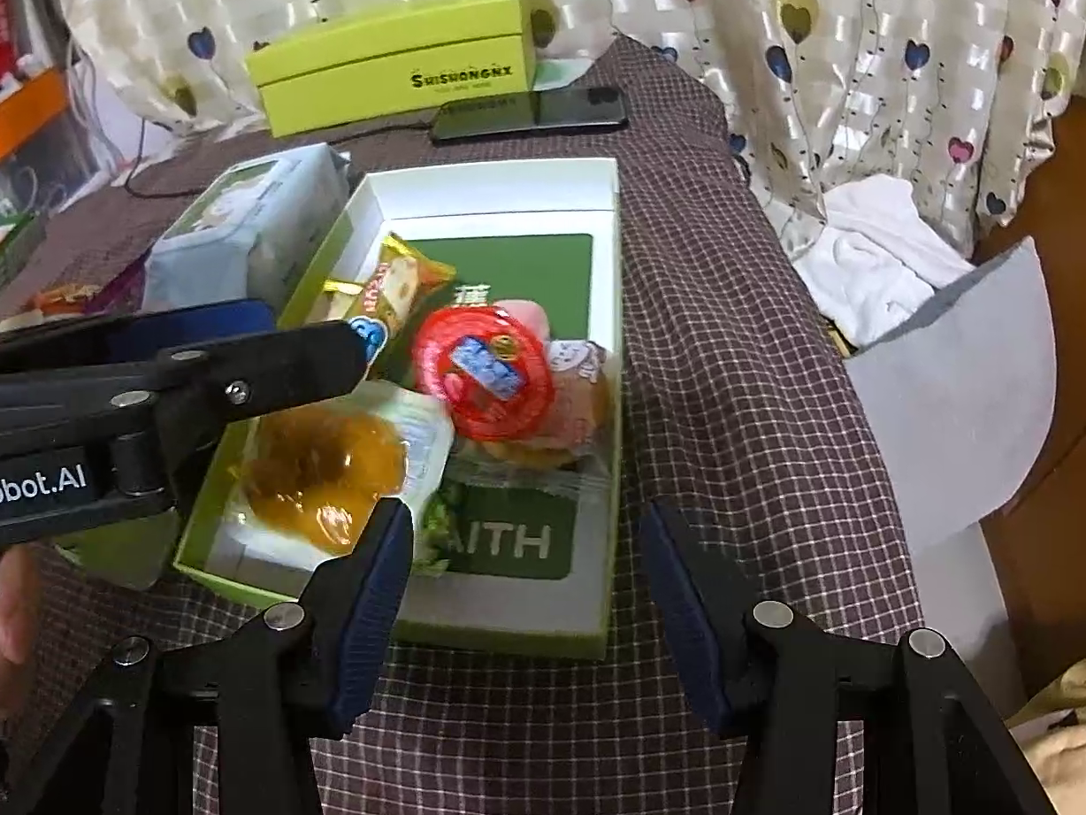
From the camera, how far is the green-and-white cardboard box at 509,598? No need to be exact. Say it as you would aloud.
one hundred sixty-eight millimetres

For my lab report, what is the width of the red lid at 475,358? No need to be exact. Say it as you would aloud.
thirty-four millimetres

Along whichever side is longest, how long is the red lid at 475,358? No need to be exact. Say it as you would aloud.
forty-eight millimetres

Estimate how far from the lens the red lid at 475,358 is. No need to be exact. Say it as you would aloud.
one hundred sixty-five millimetres

